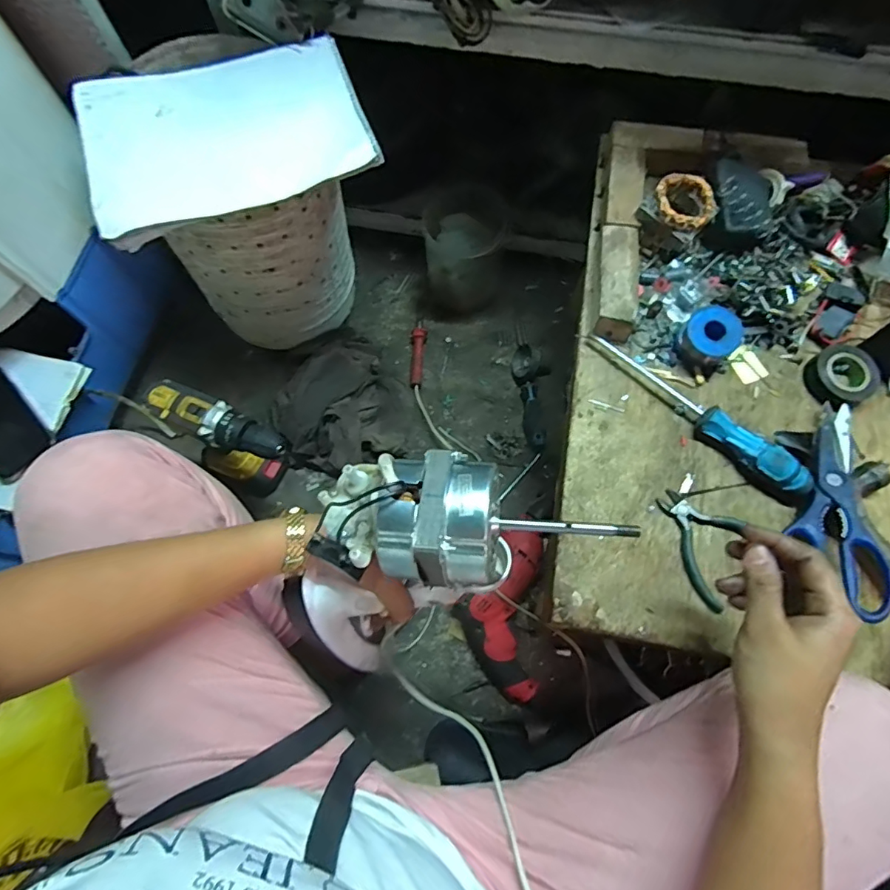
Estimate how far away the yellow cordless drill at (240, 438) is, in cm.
72.1
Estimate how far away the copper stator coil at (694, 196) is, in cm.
54.2
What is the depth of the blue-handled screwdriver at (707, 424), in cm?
50.2
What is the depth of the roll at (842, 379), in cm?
51.4
